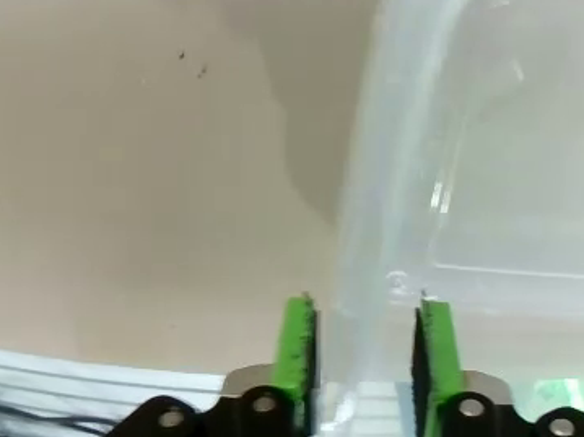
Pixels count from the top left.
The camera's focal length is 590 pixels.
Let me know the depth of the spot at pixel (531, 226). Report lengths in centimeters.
About 21.5 cm.
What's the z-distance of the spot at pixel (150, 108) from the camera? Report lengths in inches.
Depth: 7.7 in.
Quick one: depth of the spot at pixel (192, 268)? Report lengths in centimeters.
Around 23.6 cm.
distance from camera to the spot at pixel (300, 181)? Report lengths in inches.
The spot at pixel (300, 181) sits about 8.3 in away.
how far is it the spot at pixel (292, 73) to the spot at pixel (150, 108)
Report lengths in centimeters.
About 5.0 cm apart.
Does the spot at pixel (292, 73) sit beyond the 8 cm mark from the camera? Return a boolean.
True
